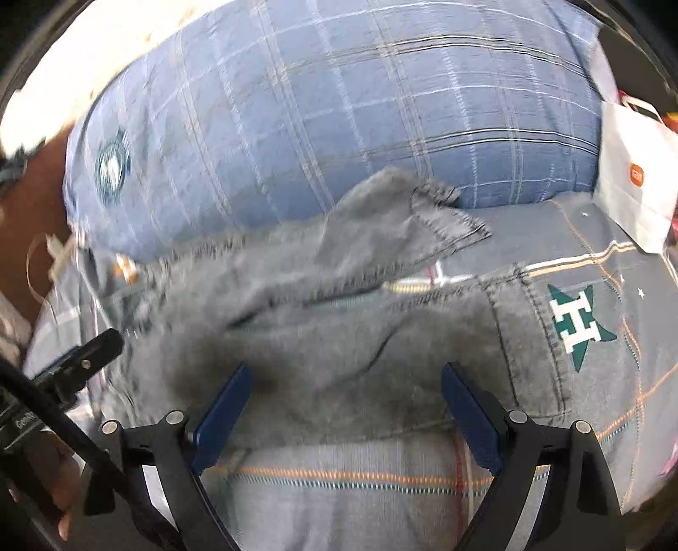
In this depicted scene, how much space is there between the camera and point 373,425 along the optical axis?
0.199 meters

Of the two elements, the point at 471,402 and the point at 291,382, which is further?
the point at 291,382

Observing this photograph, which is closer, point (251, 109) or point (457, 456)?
point (457, 456)

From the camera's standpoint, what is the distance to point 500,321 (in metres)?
0.216

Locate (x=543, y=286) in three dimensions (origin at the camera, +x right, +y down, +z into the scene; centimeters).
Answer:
(22.5, -0.4, 23.1)

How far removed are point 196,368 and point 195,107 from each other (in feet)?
1.382

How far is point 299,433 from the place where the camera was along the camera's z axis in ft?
0.679

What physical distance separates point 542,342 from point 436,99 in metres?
0.326

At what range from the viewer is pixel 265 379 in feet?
0.797

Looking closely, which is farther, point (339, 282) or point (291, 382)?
point (339, 282)

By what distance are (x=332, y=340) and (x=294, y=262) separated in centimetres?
16.2

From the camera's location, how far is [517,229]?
11.98 inches

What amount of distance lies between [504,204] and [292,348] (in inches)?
15.56

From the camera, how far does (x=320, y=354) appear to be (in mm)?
247

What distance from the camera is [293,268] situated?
1.201 feet

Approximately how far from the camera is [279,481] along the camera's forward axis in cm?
18.7

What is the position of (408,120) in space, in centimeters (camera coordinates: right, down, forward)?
(8.8, -23.3, 29.6)
